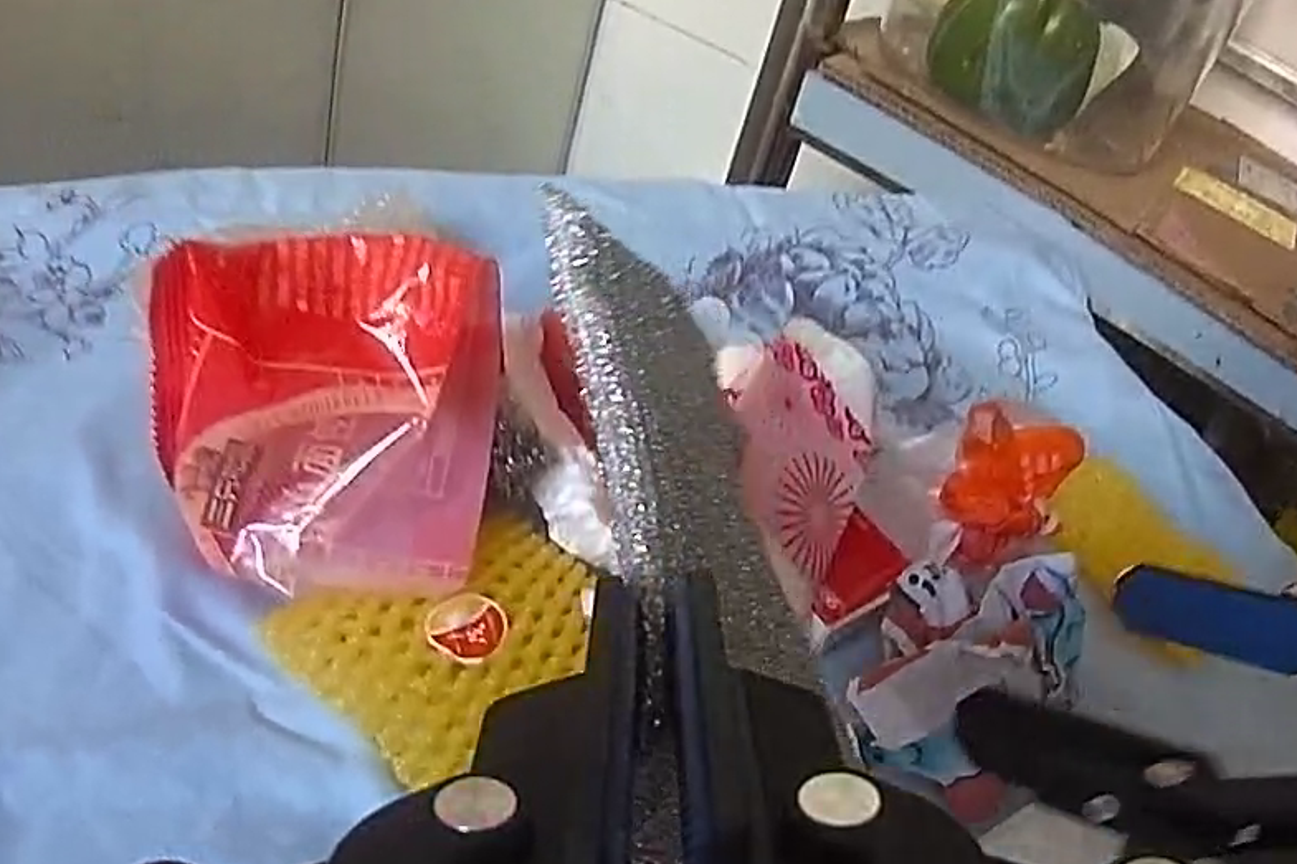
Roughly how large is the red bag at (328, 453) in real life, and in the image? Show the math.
Real size ≈ 8.1 cm
Edges: (320, 233), (334, 587)
Size in pixels = √((334 - 320)² + (587 - 233)²) = 354 px
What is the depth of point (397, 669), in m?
0.209
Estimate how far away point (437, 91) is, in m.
1.021
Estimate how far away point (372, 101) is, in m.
0.957
